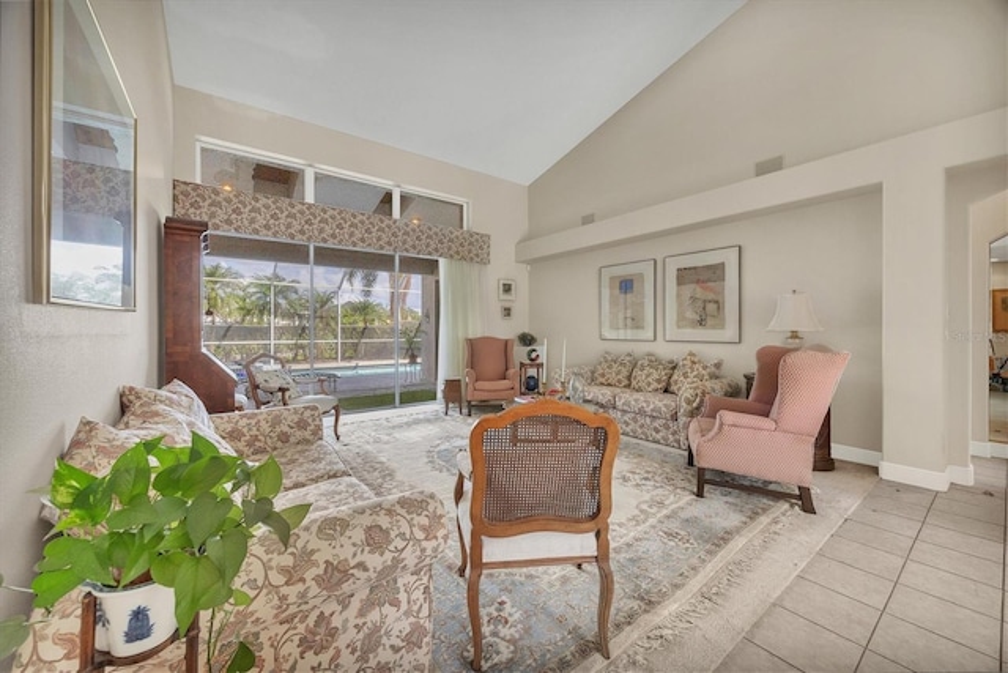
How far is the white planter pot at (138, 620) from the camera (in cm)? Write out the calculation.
Endpoints: (97, 627), (177, 627)
True span ~ 12.1 cm
Apparent span = 177 - 97 = 80 px
Focal length ~ 400 px
Depth = focal length * true span / apparent span = 400 * 12.1 / 80 = 60.5 cm
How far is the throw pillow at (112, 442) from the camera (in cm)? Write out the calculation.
Endpoints: (76, 428), (171, 443)
True span ~ 25.7 cm
Apparent span = sqrt((171 - 76)**2 + (443 - 428)**2) = 96 px
Depth = focal length * true span / apparent span = 400 * 25.7 / 96 = 107.1 cm
